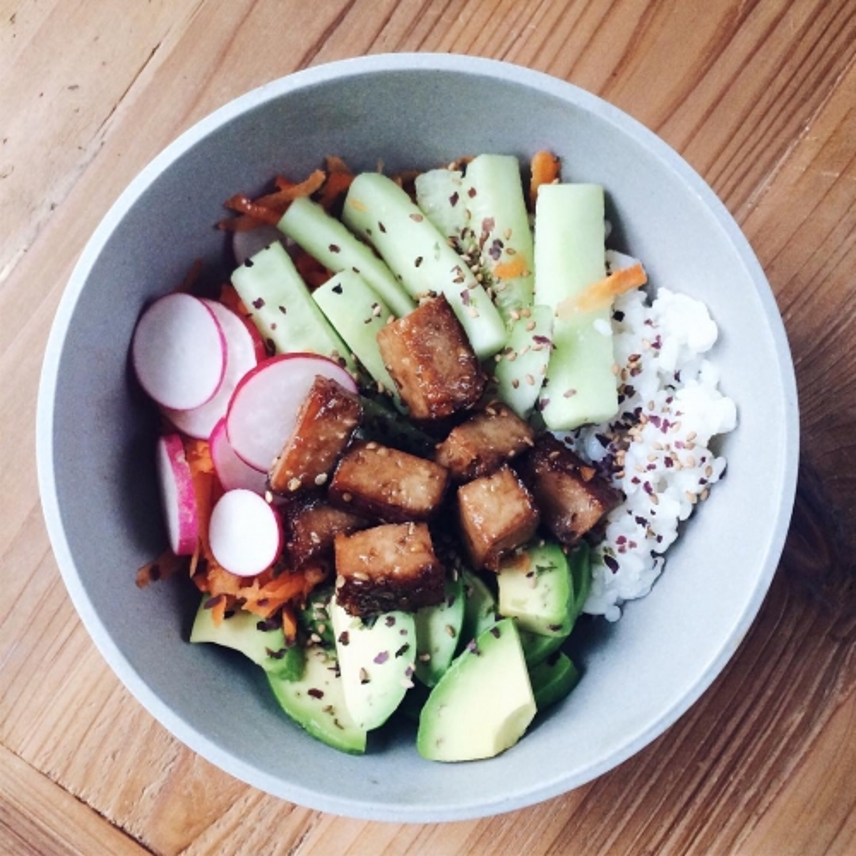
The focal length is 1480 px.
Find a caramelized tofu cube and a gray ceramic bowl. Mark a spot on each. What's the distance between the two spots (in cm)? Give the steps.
Caramelized tofu cube: pixel (432, 362), depth ≈ 35.9 cm
Gray ceramic bowl: pixel (125, 430), depth ≈ 38.2 cm
Offset across the image ≈ 8.0 cm
Depth offset = 38.2 - 35.9 = 2.3 cm
Distance = sqrt(offset across the image^2 + depth offset^2) = sqrt(8.0^2 + 2.3^2) = 8.3 cm
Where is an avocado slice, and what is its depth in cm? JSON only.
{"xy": [480, 701], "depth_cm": 36.3}
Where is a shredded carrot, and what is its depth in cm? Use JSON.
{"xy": [603, 291], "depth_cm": 37.3}
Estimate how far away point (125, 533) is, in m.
0.375
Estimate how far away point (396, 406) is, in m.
0.386
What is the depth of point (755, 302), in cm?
34.9
